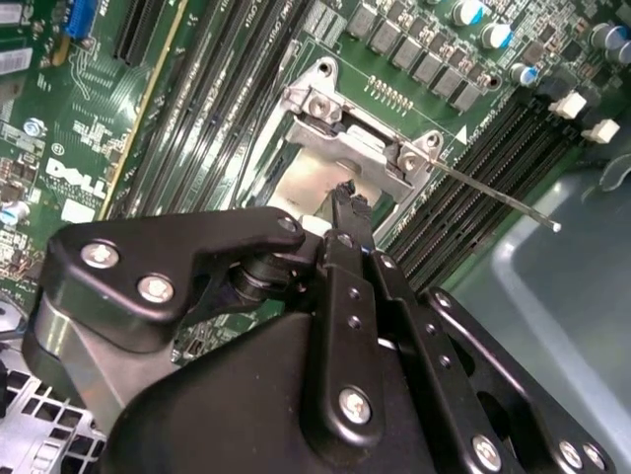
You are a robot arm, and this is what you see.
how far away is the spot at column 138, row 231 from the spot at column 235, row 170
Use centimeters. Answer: 9.8 centimeters
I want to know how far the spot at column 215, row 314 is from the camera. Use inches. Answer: 4.1 inches
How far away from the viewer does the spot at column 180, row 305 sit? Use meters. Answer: 0.069 meters
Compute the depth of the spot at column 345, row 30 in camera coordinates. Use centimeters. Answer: 14.8 centimeters
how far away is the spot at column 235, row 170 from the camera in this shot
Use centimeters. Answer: 17.4 centimeters
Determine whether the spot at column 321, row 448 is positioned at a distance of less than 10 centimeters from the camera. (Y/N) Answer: Y
